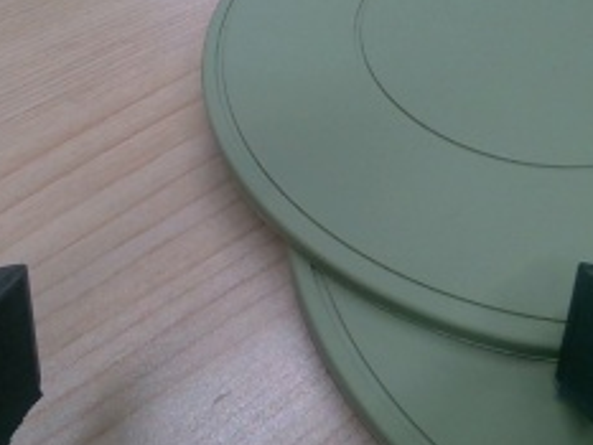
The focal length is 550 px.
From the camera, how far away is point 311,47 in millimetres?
142

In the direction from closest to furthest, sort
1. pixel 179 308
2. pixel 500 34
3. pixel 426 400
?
pixel 426 400 → pixel 179 308 → pixel 500 34

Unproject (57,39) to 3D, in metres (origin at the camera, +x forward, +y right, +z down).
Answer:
(0.169, -0.075, -0.058)

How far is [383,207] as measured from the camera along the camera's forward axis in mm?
117

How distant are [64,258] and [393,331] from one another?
78 millimetres

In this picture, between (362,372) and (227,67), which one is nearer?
(362,372)

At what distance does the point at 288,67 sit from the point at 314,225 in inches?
1.78

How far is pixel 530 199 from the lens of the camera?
0.12m

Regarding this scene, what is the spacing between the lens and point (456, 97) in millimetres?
133

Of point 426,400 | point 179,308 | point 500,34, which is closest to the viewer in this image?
point 426,400

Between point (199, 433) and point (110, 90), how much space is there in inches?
3.97

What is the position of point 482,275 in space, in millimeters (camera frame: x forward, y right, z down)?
(109, 35, 10)

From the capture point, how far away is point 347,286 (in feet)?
0.37

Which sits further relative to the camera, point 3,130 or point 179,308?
point 3,130

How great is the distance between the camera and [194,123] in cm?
15.0

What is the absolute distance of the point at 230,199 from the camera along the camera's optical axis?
13.8 centimetres

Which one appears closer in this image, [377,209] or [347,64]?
[377,209]

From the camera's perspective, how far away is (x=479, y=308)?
106mm

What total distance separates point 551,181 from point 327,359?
5.9 centimetres

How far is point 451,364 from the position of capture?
10.3 cm

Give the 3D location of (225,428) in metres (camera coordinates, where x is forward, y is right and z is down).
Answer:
(0.108, -0.014, 0.041)
